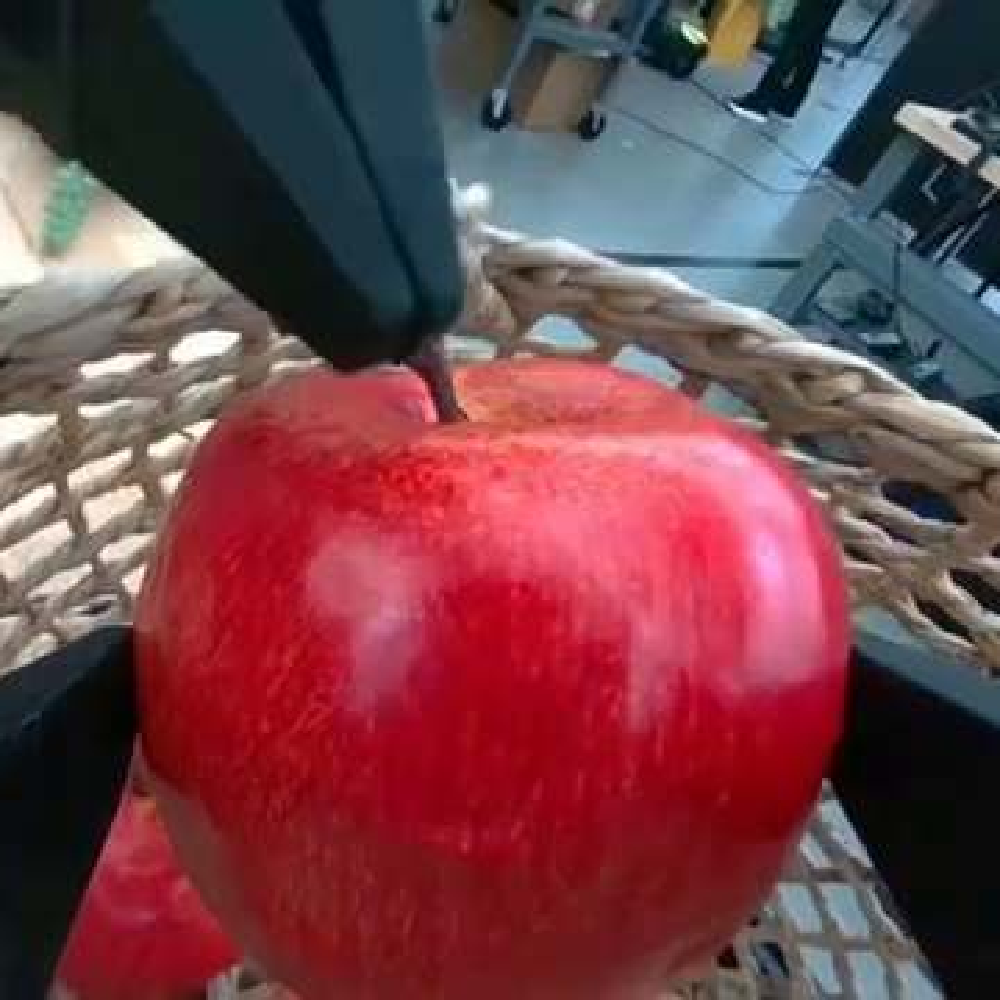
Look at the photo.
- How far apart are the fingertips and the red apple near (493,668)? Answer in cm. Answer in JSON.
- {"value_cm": 3.5}
